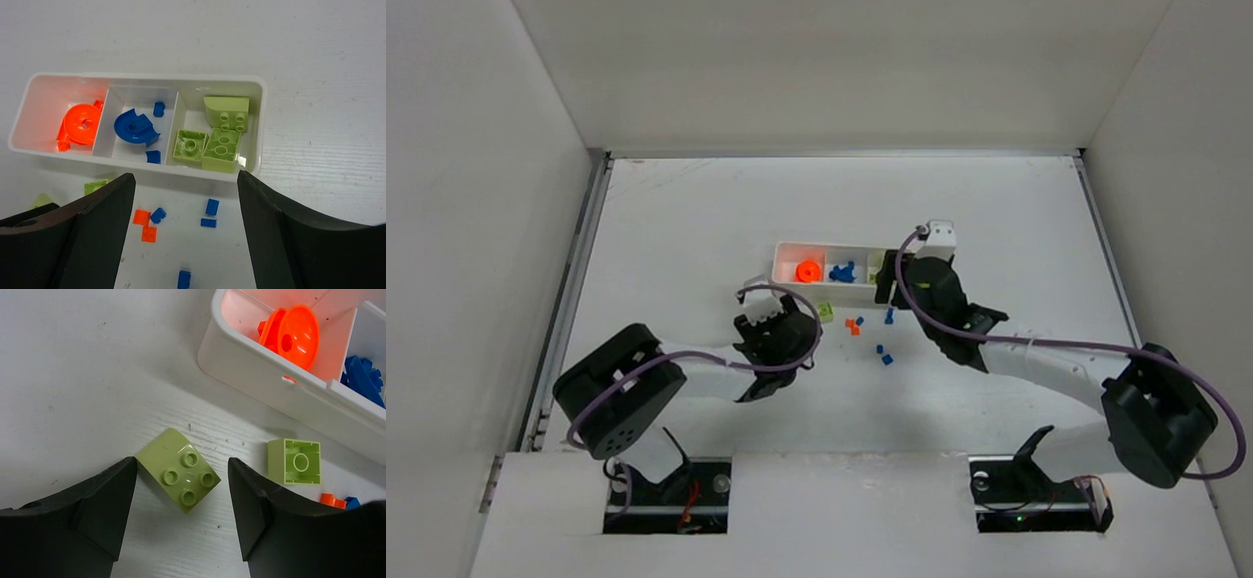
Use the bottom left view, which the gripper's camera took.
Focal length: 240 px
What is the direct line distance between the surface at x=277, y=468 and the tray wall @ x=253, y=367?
7.2 centimetres
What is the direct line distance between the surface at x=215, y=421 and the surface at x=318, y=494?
10.5 centimetres
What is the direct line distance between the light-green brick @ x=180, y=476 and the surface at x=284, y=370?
8.4 centimetres
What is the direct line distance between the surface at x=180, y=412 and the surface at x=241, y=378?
4.8 centimetres
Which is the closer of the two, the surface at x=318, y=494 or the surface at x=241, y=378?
The surface at x=241, y=378
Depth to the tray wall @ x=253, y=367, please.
13.9 centimetres
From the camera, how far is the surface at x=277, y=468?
16.5 centimetres
